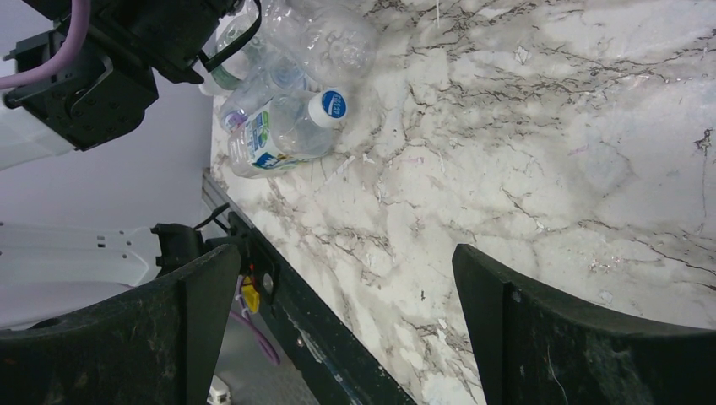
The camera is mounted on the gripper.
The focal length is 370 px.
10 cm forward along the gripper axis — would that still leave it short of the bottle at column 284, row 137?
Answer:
yes
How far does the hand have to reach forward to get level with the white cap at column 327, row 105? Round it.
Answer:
0.18 m
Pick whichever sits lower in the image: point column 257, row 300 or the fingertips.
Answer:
point column 257, row 300
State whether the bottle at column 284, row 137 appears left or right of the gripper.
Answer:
left
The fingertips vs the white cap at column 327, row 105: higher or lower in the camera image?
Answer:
lower
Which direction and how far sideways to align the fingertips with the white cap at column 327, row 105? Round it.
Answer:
left by 0.02 m
